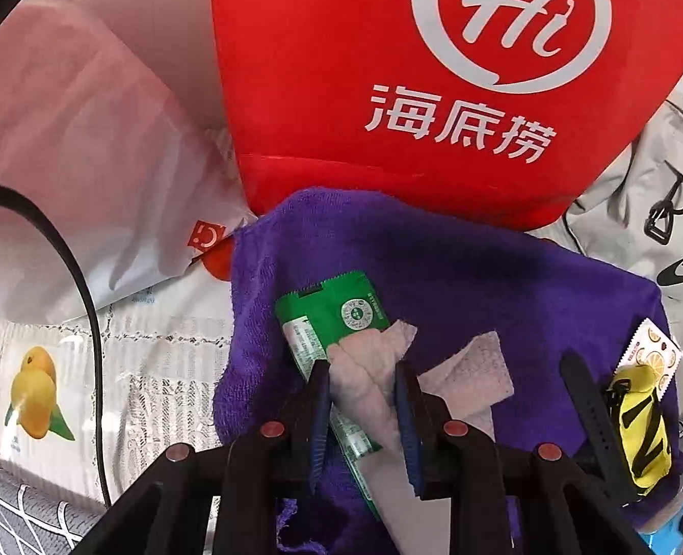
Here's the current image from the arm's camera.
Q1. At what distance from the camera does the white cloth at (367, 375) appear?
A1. 12.1 cm

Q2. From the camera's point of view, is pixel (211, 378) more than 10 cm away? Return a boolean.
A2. True

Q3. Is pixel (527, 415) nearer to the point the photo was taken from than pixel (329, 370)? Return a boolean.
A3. False

